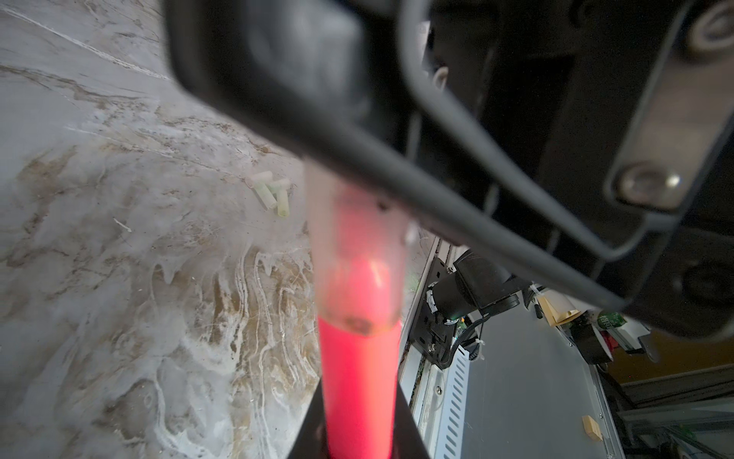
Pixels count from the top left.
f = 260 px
Prompt: How far is pixel column 171, row 360 from where the picture was taken? Use a full sentence.
Response: Judging by eye, pixel column 171, row 360 is 213 millimetres from the camera.

Prompt: closer to camera: pixel column 508, row 408 or pixel column 307, row 265? Use a full sentence.
Response: In the depth comparison of pixel column 508, row 408 and pixel column 307, row 265, the closer one is pixel column 307, row 265.

Prompt: i need the depth for pixel column 570, row 309
Tell me briefly.
Response: Pixel column 570, row 309 is at a depth of 671 millimetres.

Prompt: Estimate the distance between the camera and pixel column 278, row 215. Use a full sentence.
Response: The camera sees pixel column 278, row 215 at a depth of 354 millimetres.

Prompt: how far away is pixel column 151, row 297 from the camera in this shot
Tell me briefly.
Response: The depth of pixel column 151, row 297 is 227 millimetres.

Prompt: Estimate depth: pixel column 195, row 297. Use a full sentence.
Response: Relative to the camera, pixel column 195, row 297 sits at a depth of 246 millimetres.

Prompt: For the log: distance between pixel column 151, row 297 and pixel column 195, row 297? Reply in plain English.
Response: Straight-line distance, pixel column 151, row 297 to pixel column 195, row 297: 33 millimetres.

Prompt: Between pixel column 508, row 408 and pixel column 171, row 360, how far is it? Use a full sentence.
Response: The vector from pixel column 171, row 360 to pixel column 508, row 408 has a length of 473 millimetres.

